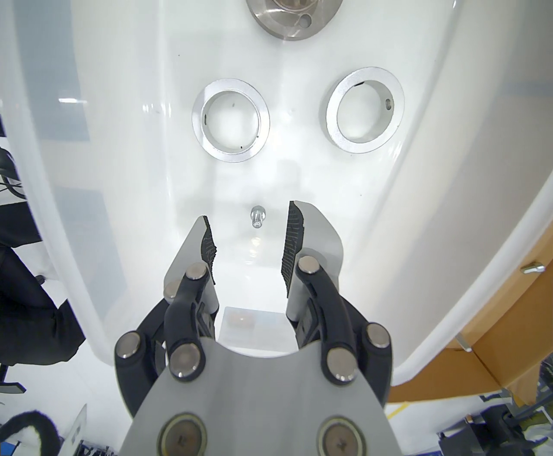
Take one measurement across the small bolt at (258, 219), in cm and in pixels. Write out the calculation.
Actual size ≈ 1.9 cm
Edge pixels: (258, 205), (258, 228)
Size in the image = 228 - 205 = 23 px
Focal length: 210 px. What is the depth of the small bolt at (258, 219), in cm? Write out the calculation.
Depth = focal length * actual size / size in the image = 210 * 1.9 / 23 = 17.3 cm
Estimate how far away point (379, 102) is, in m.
0.134
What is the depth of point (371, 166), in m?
0.157
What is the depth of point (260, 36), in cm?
12.0
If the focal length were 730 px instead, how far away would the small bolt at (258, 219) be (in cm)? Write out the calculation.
Depth = focal length * actual size / size in the image = 730 * 1.9 / 23 = 60.3 cm
